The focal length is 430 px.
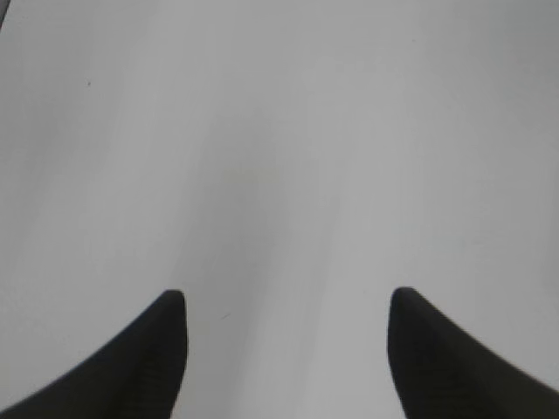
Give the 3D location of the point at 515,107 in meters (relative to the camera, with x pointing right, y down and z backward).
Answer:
(0.195, -0.072, -0.359)

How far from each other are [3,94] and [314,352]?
0.320 metres

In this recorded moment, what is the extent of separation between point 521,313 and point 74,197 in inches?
14.01

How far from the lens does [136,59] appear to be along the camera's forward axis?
1.173 feet

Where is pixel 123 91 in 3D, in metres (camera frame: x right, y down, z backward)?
(-0.127, -0.085, -0.353)

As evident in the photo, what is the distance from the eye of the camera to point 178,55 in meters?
0.359

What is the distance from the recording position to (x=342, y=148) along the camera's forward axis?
349 mm

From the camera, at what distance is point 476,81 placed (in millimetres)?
362

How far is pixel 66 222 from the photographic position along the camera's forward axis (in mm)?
334

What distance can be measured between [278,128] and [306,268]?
115 mm

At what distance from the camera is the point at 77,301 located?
32.4 centimetres

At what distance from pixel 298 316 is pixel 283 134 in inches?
5.65

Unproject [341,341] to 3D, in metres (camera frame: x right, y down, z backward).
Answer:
(0.047, 0.110, -0.324)

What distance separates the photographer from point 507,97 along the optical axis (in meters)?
0.360

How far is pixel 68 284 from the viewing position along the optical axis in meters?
0.326

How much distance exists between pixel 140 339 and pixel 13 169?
31.1cm

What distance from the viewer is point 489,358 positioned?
0.081m

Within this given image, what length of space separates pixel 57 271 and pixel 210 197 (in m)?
0.127
